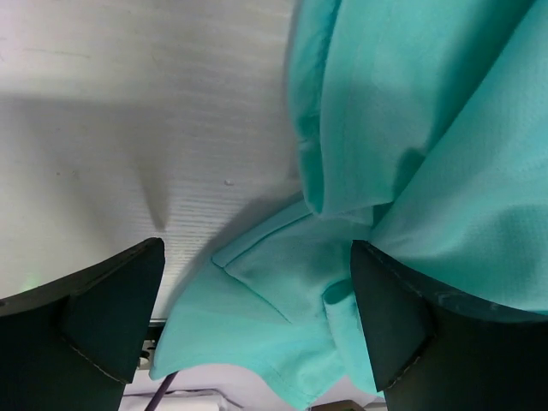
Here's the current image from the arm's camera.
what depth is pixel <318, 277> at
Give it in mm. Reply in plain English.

The depth of pixel <318, 277> is 172 mm.

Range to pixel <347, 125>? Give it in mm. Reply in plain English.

In this image, the depth of pixel <347, 125> is roughly 108 mm.

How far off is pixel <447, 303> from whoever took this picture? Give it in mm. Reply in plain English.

Pixel <447, 303> lies at roughly 77 mm from the camera.

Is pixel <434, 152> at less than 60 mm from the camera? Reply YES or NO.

NO

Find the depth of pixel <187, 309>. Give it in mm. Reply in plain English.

The distance between the camera and pixel <187, 309> comes out to 201 mm.

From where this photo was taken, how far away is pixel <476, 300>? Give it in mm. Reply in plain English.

Pixel <476, 300> lies at roughly 80 mm from the camera.

